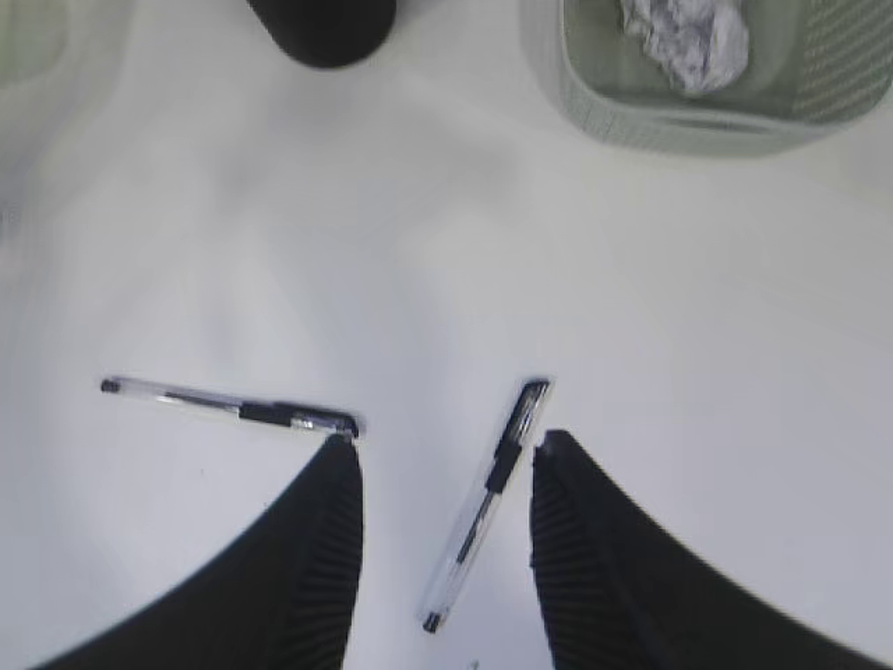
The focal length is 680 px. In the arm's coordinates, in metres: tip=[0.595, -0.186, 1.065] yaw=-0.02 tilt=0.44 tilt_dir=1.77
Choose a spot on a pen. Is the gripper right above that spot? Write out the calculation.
Pen: at (472, 524)
Going straight down, the gripper lands at: (482, 355)
Gap right in the picture ≈ -0.005 m
Gap up in the picture ≈ -0.092 m
Picture right, in the arm's axes = (cos(yaw), sin(yaw)) = (cos(-0.02), sin(-0.02)) = (1.000, -0.020)
Picture up, in the arm's axes = (-sin(yaw), cos(yaw)) = (0.020, 1.000)
Move = gap right * picture right + gap up * picture up = -0.005 * (1.000, -0.020) + (-0.092) * (0.020, 1.000) = (-0.007, -0.092) m
Target = tip + move = (0.595, -0.186) + (-0.007, -0.092) = (0.588, -0.278) m
Distance to move = sqrt((-0.007)^2 + (-0.092)^2) = 0.092 m
Lined up (within 0.02 m)? 0.092 >= 0.02, so no
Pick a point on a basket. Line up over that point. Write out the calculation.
Basket: at (819, 70)
Going straight down, the gripper lands at: (482, 355)
Gap right in the picture ≈ 0.182 m
Gap up in the picture ≈ 0.154 m
Picture right, in the arm's axes = (cos(yaw), sin(yaw)) = (cos(-0.02), sin(-0.02)) = (1.000, -0.020)
Picture up, in the arm's axes = (-sin(yaw), cos(yaw)) = (0.020, 1.000)
Move = gap right * picture right + gap up * picture up = 0.182 * (1.000, -0.020) + 0.154 * (0.020, 1.000) = (0.185, 0.150) m
Target = tip + move = (0.595, -0.186) + (0.185, 0.150) = (0.780, -0.036) m
Distance to move = sqrt(0.185^2 + 0.150^2) = 0.238 m
Lined up before the move (within 0.02 m)? 0.238 >= 0.02, so no
